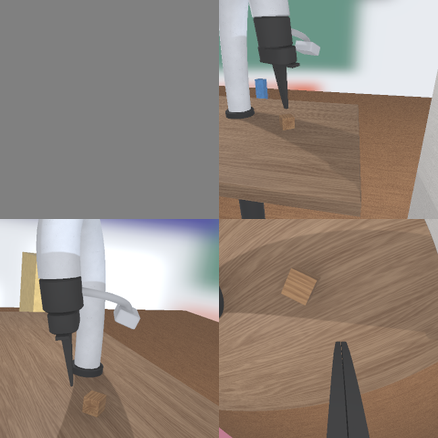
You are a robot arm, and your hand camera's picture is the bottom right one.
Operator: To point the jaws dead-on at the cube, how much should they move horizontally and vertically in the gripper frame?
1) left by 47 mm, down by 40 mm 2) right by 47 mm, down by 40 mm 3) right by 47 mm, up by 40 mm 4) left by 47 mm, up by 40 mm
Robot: 4
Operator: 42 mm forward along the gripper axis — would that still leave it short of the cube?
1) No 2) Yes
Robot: 2
